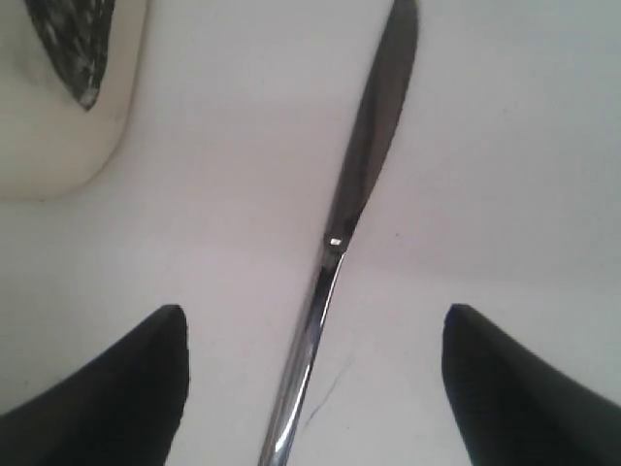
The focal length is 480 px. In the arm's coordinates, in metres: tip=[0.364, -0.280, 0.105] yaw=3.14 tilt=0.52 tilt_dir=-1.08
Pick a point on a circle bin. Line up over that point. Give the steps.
Circle bin: pixel (49, 135)
Spot straight below the gripper: (363, 306)
Offset right in the picture ~ -0.111 m
Offset up in the picture ~ 0.066 m
Picture right, in the arm's axes = (cos(yaw), sin(yaw)) = (cos(3.14), sin(3.14)) = (-1.000, 0.002)
Picture up, in the arm's axes = (-sin(yaw), cos(yaw)) = (-0.002, -1.000)
Move = offset right * picture right + offset up * picture up = -0.111 * (-1.000, 0.002) + 0.066 * (-0.002, -1.000) = (0.111, -0.066) m
Goal = tip + move = (0.364, -0.280) + (0.111, -0.066) = (0.475, -0.346) m
Distance to move = sqrt(0.111**2 + (-0.066)**2) = 0.129 m
Lined up before moving (within 0.02 m)? 0.129 >= 0.02, so no
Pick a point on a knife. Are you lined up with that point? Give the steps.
Knife: pixel (359, 185)
Spot straight below the gripper: (363, 306)
Offset right in the picture ~ -0.001 m
Offset up in the picture ~ 0.050 m
Picture right, in the arm's axes = (cos(yaw), sin(yaw)) = (cos(3.14), sin(3.14)) = (-1.000, 0.002)
Picture up, in the arm's axes = (-sin(yaw), cos(yaw)) = (-0.002, -1.000)
Move = offset right * picture right + offset up * picture up = -0.001 * (-1.000, 0.002) + 0.050 * (-0.002, -1.000) = (0.001, -0.050) m
Goal = tip + move = (0.364, -0.280) + (0.001, -0.050) = (0.365, -0.330) m
Distance to move = sqrt(0.001**2 + (-0.050)**2) = 0.050 m
Lined up (within 0.02 m)? 0.050 >= 0.02, so no
